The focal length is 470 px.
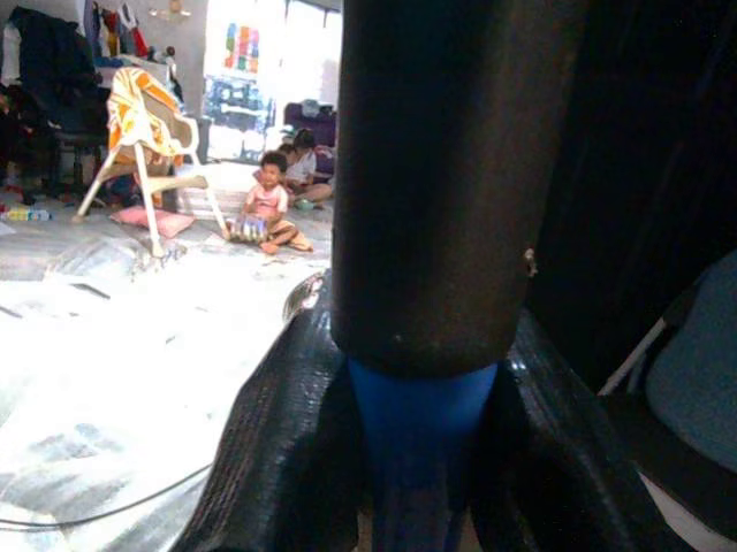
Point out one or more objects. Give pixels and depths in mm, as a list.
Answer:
- blue handle (419, 452): 63 mm

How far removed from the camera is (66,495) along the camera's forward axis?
999 mm

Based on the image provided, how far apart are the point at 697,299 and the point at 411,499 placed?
1102 millimetres

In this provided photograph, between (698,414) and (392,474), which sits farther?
(698,414)

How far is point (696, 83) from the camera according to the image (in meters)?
0.893

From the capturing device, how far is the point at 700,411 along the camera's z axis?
0.890 metres

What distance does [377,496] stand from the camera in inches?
2.69

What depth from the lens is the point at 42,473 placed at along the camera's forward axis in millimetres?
1036

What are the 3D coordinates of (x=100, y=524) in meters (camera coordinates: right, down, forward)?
(-0.547, 0.524, 0.951)

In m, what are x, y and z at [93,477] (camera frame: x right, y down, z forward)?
(-0.619, 0.471, 1.047)

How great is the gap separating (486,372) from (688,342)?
42.79 inches

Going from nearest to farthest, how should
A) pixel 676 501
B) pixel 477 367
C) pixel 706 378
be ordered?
pixel 477 367, pixel 676 501, pixel 706 378

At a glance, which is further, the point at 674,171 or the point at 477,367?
the point at 674,171

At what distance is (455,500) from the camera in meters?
0.070

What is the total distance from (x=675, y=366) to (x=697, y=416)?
0.102 metres

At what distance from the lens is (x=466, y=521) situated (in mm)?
75

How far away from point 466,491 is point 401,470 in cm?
1.2

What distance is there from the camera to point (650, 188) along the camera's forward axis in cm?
94.1
